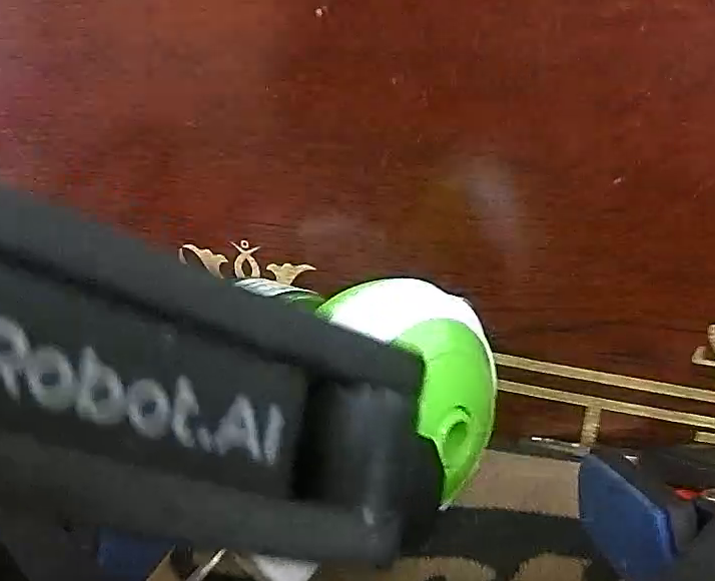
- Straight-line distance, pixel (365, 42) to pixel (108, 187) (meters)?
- 0.102 metres
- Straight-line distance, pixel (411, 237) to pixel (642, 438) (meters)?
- 0.087 metres
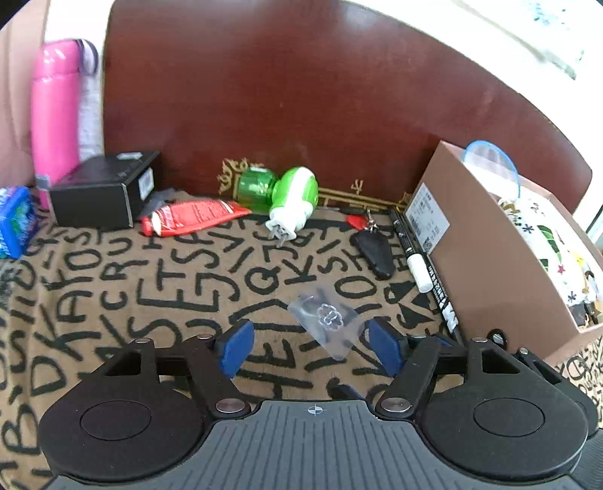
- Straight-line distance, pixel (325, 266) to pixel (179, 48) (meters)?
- 0.267 metres
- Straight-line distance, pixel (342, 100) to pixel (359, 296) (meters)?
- 0.201 metres
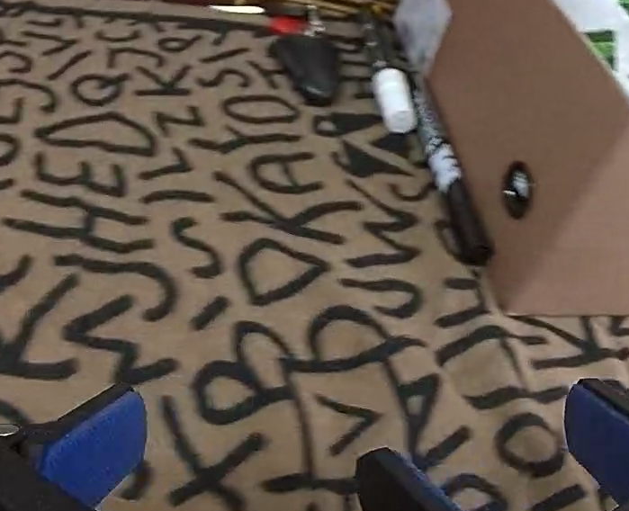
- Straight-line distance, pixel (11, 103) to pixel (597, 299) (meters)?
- 0.293 metres
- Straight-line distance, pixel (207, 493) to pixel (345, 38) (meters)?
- 0.323 metres
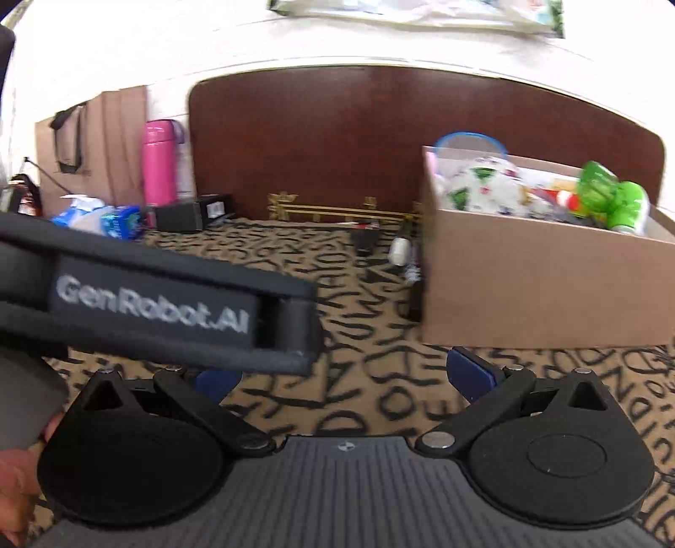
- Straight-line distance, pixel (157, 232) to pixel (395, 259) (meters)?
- 0.374 metres
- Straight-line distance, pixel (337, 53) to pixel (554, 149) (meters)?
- 0.355 metres
